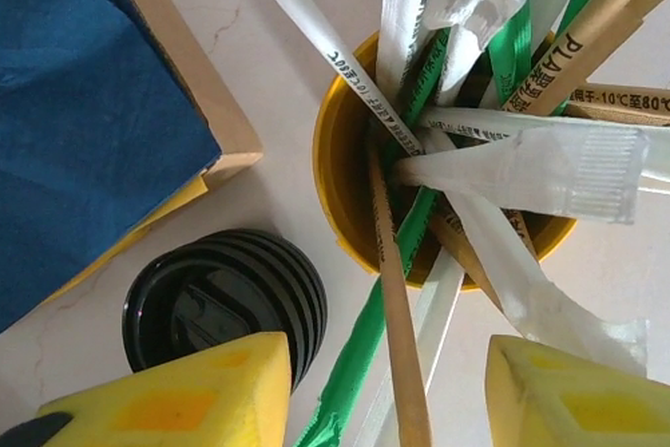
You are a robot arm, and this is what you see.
[request] left/right distance from the fingertips to the black lids at (224, 299)
Report lengths in cm. No need to be exact.
[reply] left: 8 cm
[request] left/right distance from the fingertips to the blue napkins at (50, 78)
Report lengths in cm. No need to be exact.
[reply] left: 16 cm
[request] left/right distance from the fingertips to the green wrapper at (351, 379)
Report lengths in cm. No need to be exact.
[reply] left: 1 cm
[request] How far forward along the approach axis does the blue napkins at (50, 78) sit relative to the gripper's fingertips (cm)? No need to be exact.
[reply] 16 cm
[request] how far ahead along the gripper direction is the black lids at (224, 299)
Report lengths in cm. No need to be exact.
[reply] 13 cm
[request] wrist cam: the green wrapper at (351, 379) above or below the jaws' center line, how far
Report lengths in cm. No need to be exact.
[reply] down: 4 cm
